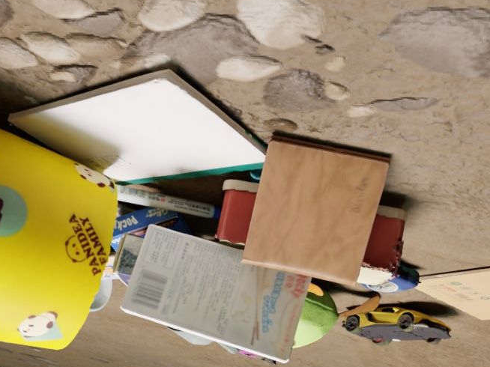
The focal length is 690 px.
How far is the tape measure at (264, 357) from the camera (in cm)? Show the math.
Edges: (237, 349), (286, 363)
Real size across the view ≈ 5.2 cm
Apparent size = √((286 - 237)² + (363 - 349)²) = 51 px
Distance = focal length · real size / apparent size = 690 · 5.2 / 51 = 70.4 cm
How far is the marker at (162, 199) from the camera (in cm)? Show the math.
Edges: (117, 192), (219, 214)
Real size across the view ≈ 11.1 cm
Apparent size = √((219 - 117)² + (214 - 192)²) = 104 px
Distance = focal length · real size / apparent size = 690 · 11.1 / 104 = 73.6 cm
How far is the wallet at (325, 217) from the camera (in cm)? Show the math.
Edges: (331, 142), (303, 275)
Real size across the view ≈ 11.4 cm
Apparent size = √((331 - 303)² + (275 - 142)²) = 136 px
Distance = focal length · real size / apparent size = 690 · 11.4 / 136 = 57.8 cm
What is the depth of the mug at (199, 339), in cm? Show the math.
Edges: (169, 329), (238, 352)
Real size across the view ≈ 11.0 cm
Apparent size = √((238 - 169)² + (352 - 329)²) = 73 px
Distance = focal length · real size / apparent size = 690 · 11.0 / 73 = 104.0 cm
